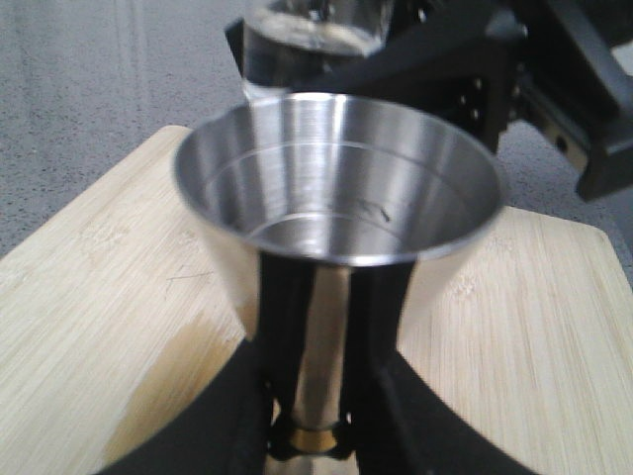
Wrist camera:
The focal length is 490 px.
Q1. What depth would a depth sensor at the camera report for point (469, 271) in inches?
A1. 9.4

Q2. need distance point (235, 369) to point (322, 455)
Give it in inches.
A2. 1.0

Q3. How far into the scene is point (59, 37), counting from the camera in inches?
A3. 18.1

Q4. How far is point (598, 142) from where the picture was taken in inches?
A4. 4.7

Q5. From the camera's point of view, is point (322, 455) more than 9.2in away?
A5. No.

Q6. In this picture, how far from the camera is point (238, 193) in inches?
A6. 3.2

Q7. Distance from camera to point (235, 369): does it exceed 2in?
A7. Yes.

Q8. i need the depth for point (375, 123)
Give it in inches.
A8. 3.3

